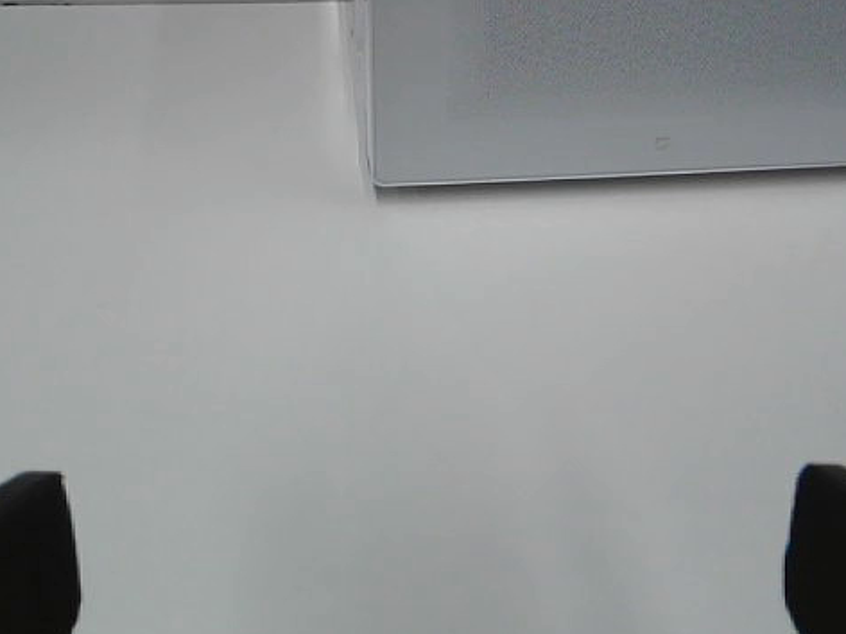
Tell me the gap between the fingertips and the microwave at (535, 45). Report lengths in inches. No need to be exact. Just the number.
14

